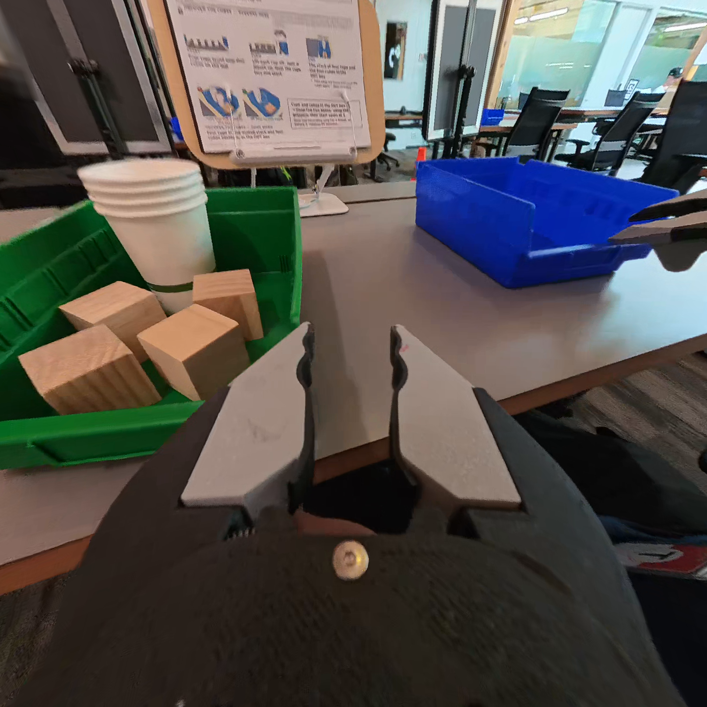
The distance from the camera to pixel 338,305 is 35 cm.
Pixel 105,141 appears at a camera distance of 70 cm.
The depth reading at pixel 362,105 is 52 cm.
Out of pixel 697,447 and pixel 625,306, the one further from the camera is pixel 697,447.
